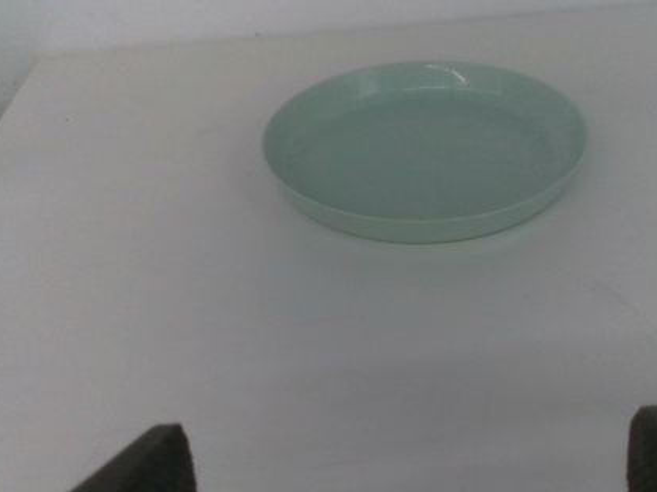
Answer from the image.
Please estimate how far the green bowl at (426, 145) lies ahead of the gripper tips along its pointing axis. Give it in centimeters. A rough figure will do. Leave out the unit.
34
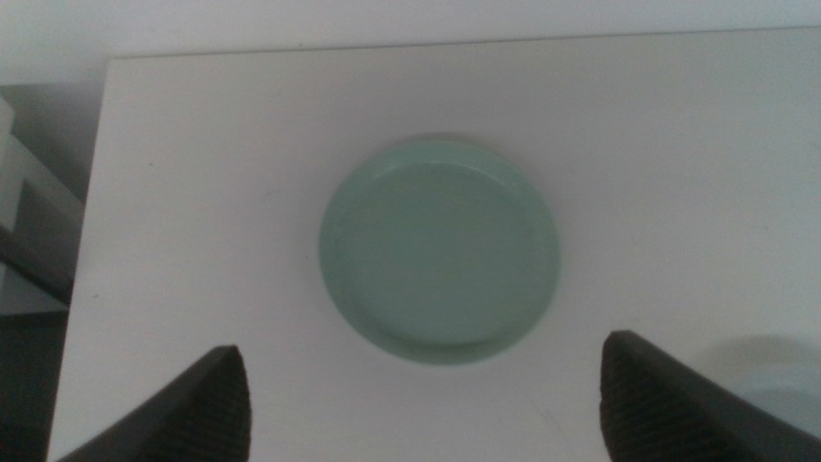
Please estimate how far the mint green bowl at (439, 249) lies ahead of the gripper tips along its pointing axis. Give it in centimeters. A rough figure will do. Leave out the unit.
32
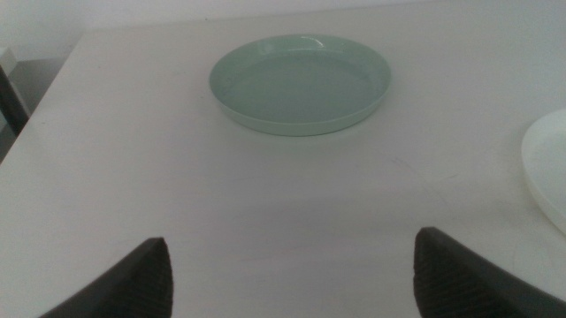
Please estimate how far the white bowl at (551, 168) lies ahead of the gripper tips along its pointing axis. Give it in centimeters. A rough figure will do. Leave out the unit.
18
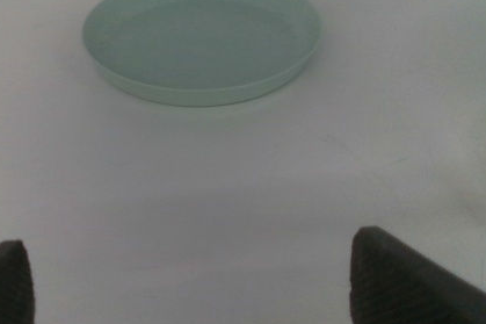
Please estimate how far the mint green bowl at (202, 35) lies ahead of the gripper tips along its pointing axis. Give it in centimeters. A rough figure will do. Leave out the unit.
34
